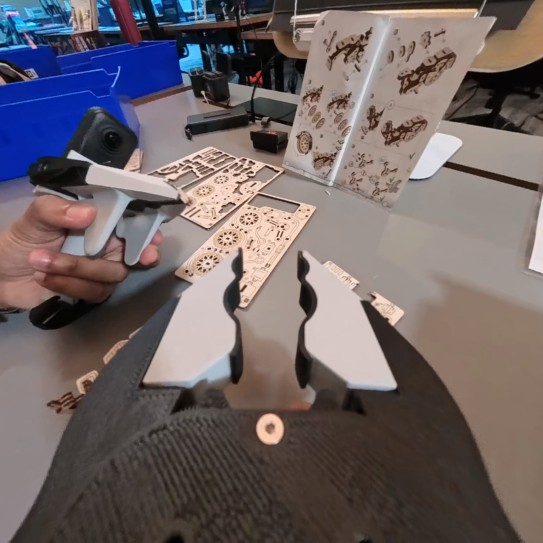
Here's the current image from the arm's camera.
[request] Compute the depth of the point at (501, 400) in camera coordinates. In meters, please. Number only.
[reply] 0.147
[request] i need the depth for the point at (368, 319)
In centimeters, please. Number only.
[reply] 8.3
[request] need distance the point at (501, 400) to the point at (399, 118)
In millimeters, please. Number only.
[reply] 264
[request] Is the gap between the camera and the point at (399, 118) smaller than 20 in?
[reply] yep
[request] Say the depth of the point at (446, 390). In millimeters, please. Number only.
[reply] 61
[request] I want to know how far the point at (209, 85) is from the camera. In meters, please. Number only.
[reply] 0.618
